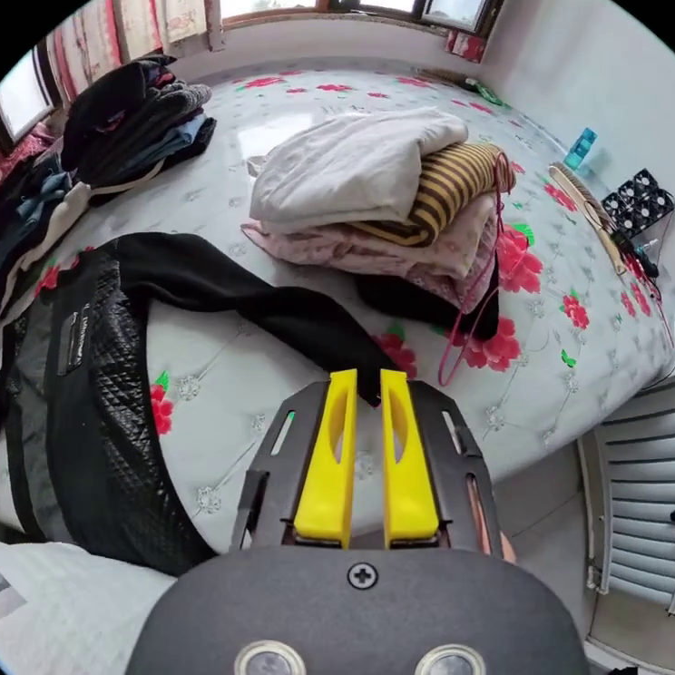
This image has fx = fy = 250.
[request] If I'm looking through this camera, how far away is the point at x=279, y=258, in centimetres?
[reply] 41.6 centimetres
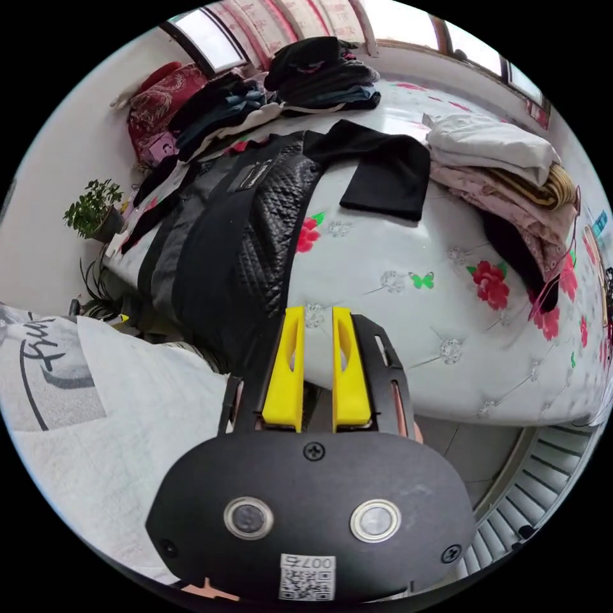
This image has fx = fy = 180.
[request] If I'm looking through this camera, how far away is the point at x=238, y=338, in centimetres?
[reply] 30.1 centimetres
